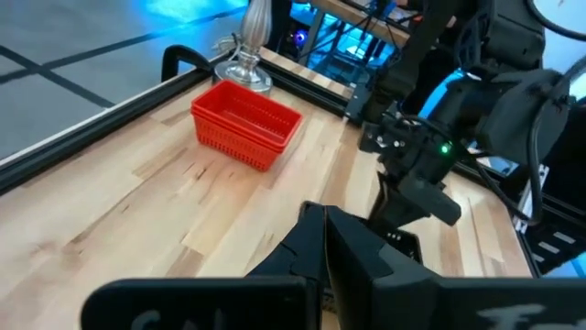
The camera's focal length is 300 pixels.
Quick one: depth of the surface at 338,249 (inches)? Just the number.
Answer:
3.3
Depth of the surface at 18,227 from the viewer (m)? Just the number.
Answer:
0.308
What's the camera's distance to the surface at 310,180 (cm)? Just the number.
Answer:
52.3
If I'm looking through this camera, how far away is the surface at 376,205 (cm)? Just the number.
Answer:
38.3
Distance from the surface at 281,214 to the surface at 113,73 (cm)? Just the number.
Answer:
223.0
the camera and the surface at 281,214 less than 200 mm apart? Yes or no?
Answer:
No.
